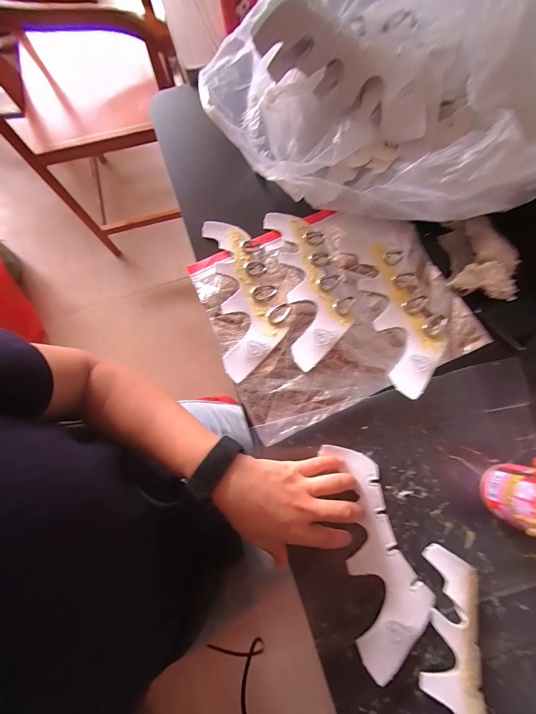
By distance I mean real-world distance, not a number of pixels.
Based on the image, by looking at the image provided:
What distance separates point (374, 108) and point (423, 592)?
1.779 feet

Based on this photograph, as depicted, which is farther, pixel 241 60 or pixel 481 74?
pixel 241 60

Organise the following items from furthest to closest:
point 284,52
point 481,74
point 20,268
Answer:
point 20,268
point 284,52
point 481,74

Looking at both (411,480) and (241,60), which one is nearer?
(411,480)

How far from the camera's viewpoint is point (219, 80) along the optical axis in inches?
13.74

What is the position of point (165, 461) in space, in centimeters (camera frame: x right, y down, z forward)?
(-9.4, 9.6, 26.0)

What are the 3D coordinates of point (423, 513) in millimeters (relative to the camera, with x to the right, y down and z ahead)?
(170, 171, 311)

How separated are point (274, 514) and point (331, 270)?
0.293 m

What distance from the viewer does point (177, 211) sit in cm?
106.2

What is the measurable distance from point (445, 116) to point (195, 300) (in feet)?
3.160

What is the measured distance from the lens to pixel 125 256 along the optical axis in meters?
1.197

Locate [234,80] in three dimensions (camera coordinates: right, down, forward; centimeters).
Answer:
(-4.2, -35.3, 36.2)

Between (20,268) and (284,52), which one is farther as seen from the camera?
(20,268)

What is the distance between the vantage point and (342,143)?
0.323 m

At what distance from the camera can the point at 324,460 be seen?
306mm

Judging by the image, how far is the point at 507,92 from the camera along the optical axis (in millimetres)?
317

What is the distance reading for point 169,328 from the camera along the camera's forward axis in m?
1.159

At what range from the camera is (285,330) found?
35.6cm

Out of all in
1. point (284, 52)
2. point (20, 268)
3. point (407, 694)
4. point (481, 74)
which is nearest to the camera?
point (407, 694)

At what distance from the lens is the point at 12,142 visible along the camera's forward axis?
2.319 ft

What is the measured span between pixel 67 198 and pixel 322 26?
0.928 metres

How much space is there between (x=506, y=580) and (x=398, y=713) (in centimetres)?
16.7

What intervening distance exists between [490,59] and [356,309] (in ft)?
0.942
